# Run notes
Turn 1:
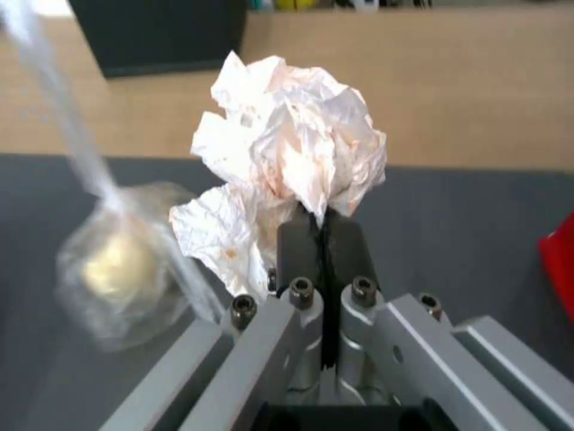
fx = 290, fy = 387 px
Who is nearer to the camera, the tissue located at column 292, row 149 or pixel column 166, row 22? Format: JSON {"value": "tissue located at column 292, row 149"}
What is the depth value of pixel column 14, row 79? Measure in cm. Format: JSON {"value_cm": 45.0}
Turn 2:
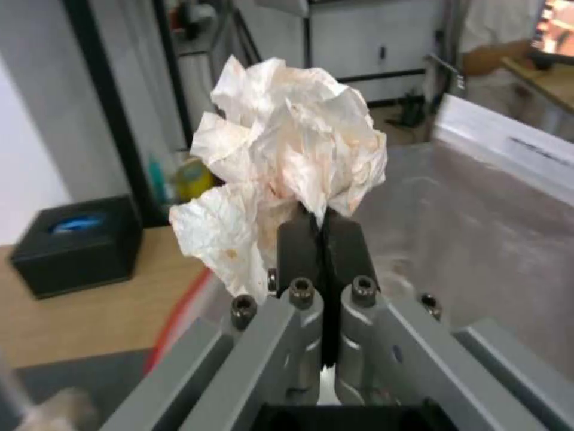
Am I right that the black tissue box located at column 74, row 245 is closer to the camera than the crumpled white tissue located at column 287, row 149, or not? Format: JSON {"value": false}
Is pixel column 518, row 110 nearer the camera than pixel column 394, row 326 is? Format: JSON {"value": false}
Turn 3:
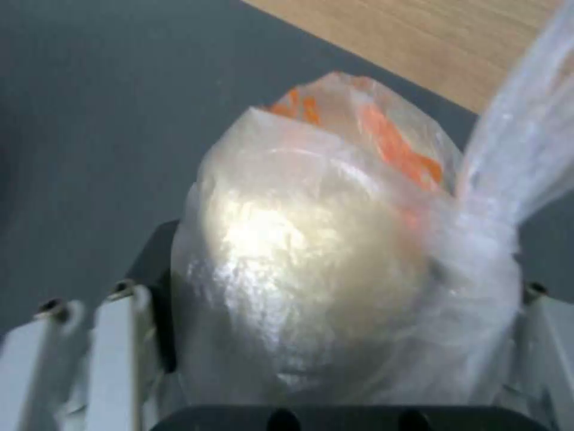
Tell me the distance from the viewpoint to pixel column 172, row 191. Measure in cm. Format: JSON {"value_cm": 13.7}
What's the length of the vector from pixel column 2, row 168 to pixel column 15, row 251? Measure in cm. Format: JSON {"value_cm": 3.7}
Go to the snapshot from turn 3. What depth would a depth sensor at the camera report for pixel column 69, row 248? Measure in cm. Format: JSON {"value_cm": 12.4}
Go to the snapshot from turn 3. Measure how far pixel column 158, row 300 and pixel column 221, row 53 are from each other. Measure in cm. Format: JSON {"value_cm": 12.5}
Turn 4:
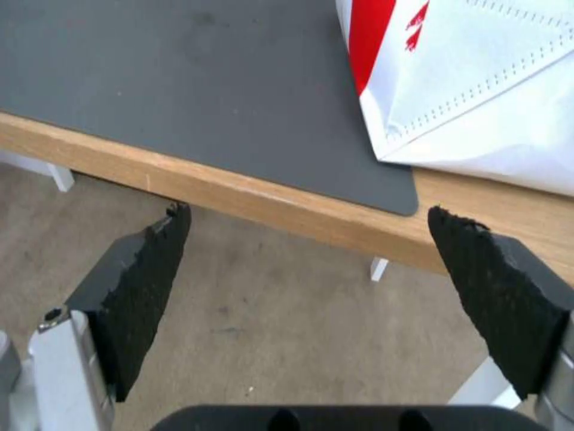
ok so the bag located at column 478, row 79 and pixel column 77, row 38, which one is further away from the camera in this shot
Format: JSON {"value": "pixel column 77, row 38"}
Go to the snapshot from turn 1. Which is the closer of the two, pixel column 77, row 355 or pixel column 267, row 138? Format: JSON {"value": "pixel column 267, row 138"}
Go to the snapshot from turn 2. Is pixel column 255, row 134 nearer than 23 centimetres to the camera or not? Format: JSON {"value": true}
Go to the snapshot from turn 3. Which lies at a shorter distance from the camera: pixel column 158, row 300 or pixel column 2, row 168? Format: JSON {"value": "pixel column 158, row 300"}
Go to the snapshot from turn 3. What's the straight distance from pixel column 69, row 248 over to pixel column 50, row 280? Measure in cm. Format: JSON {"value_cm": 1.1}
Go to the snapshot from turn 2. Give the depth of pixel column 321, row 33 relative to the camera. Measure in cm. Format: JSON {"value_cm": 265.8}
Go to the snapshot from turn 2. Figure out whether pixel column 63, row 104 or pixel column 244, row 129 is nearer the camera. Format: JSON {"value": "pixel column 244, row 129"}
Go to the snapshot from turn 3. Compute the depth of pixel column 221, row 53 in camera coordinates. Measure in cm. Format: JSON {"value_cm": 17.2}
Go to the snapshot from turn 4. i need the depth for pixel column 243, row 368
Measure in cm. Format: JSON {"value_cm": 87.8}
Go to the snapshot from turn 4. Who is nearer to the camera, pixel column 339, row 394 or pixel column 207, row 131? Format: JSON {"value": "pixel column 207, row 131"}
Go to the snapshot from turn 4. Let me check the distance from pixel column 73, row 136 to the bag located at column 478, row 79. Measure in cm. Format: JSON {"value_cm": 28.2}
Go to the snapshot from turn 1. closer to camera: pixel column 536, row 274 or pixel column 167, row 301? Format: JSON {"value": "pixel column 167, row 301"}
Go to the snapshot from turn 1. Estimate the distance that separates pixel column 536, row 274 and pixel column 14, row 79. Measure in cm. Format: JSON {"value_cm": 69.9}
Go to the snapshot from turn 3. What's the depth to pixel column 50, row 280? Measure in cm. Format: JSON {"value_cm": 11.9}
